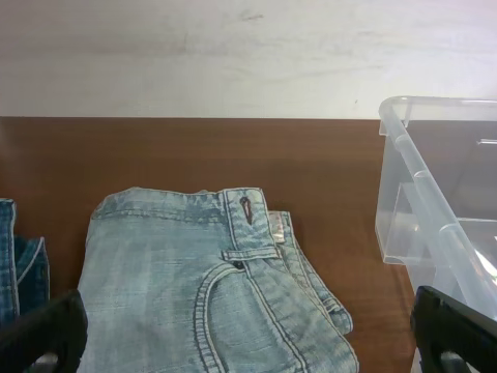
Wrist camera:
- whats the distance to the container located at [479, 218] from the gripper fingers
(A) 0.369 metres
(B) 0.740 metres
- A
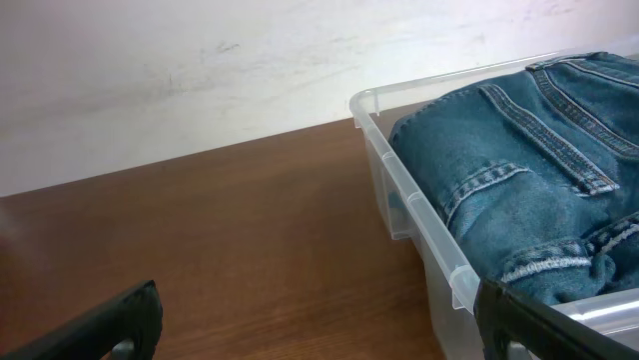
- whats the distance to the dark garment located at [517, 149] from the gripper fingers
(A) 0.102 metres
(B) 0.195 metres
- B
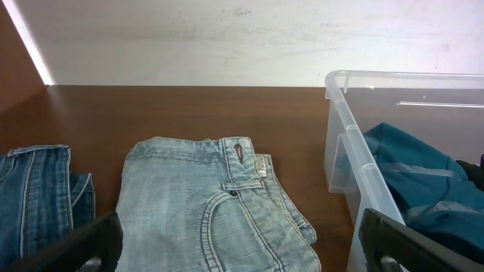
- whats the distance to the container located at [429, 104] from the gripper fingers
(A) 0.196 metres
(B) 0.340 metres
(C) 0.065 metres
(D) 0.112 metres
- B
